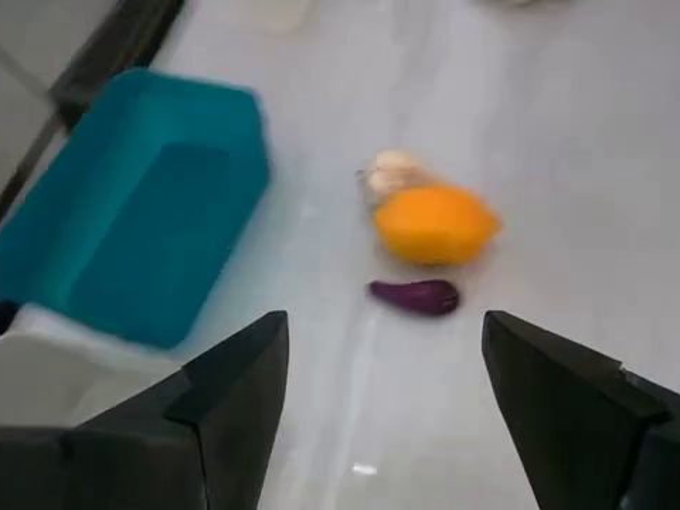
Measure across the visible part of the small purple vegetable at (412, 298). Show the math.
Real size ≈ 5.1 cm
Endpoints: (377, 298), (459, 298)
Size in the image = 459 - 377 = 82 px
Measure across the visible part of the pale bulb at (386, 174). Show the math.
Real size ≈ 3.9 cm
Endpoints: (365, 182), (420, 163)
Size in the image = √((420 - 365)² + (182 - 163)²) = 58 px
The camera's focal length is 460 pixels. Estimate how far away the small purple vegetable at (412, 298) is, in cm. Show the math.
Distance from the camera = focal length · real size / size in the image = 460 · 5.1 / 82 = 28.6 cm
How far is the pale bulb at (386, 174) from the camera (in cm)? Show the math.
Distance from the camera = focal length · real size / size in the image = 460 · 3.9 / 58 = 30.9 cm
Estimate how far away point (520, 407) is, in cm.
9.3
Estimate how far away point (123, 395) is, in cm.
29.8
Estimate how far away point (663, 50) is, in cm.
35.6
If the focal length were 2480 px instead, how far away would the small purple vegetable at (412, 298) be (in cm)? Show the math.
Distance from the camera = focal length · real size / size in the image = 2480 · 5.1 / 82 = 154.2 cm
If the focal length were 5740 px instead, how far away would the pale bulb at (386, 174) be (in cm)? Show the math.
Distance from the camera = focal length · real size / size in the image = 5740 · 3.9 / 58 = 386.0 cm
